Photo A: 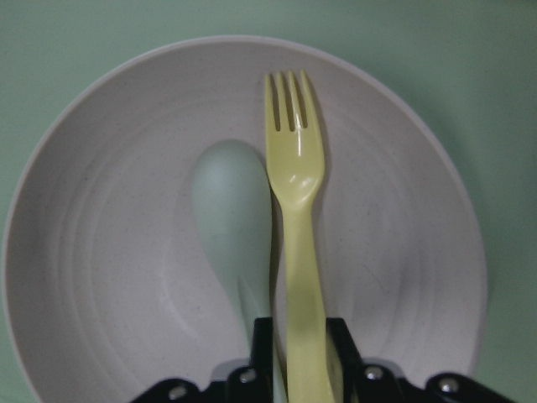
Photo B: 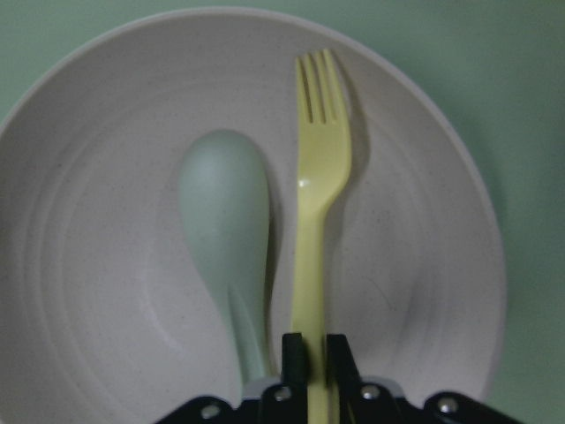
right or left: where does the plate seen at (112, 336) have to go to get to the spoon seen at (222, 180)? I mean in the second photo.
Right.
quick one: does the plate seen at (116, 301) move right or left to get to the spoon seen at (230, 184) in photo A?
Right.
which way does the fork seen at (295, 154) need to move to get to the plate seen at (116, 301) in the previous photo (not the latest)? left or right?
Left.
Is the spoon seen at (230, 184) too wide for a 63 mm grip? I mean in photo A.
No.
